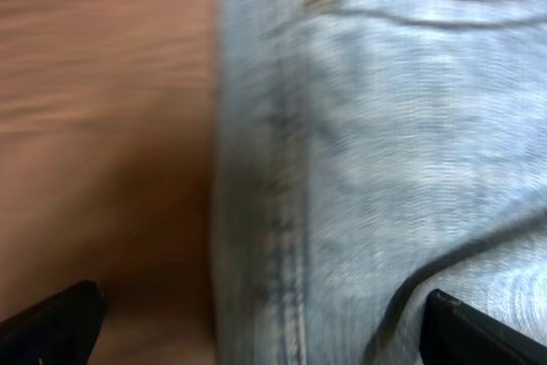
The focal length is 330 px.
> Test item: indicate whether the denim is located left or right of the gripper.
right
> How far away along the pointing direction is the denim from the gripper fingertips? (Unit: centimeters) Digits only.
1.8
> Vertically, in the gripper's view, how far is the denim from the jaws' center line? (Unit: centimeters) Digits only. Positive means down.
-2.7
